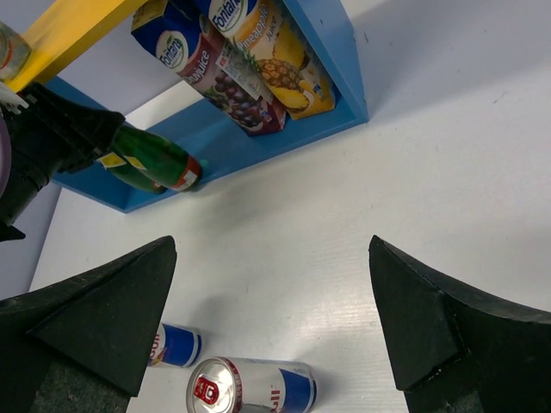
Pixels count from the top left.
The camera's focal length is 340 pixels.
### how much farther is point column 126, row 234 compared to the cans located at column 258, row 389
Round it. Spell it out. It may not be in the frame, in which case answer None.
Thirty-eight centimetres

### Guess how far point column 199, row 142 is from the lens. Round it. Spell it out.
Sixty-two centimetres

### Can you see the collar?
No

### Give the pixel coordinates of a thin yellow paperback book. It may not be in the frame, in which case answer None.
None

